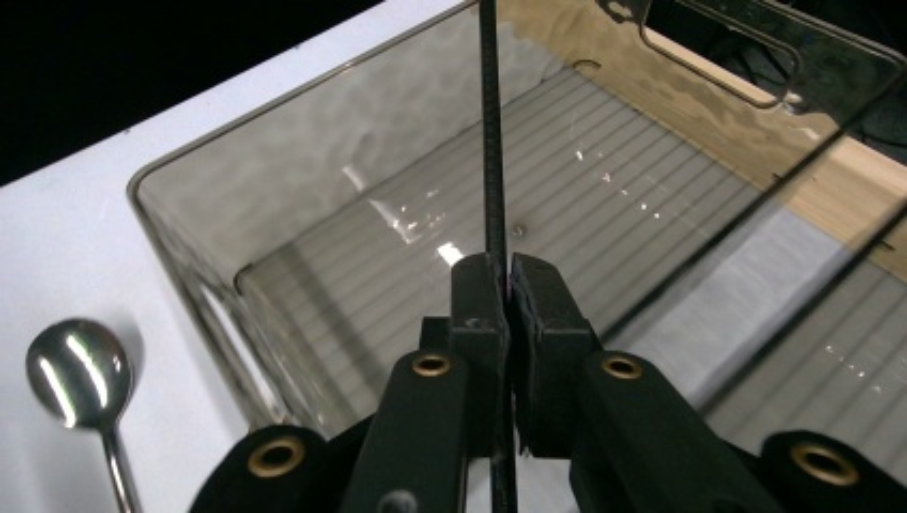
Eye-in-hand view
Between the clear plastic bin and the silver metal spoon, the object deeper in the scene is the clear plastic bin.
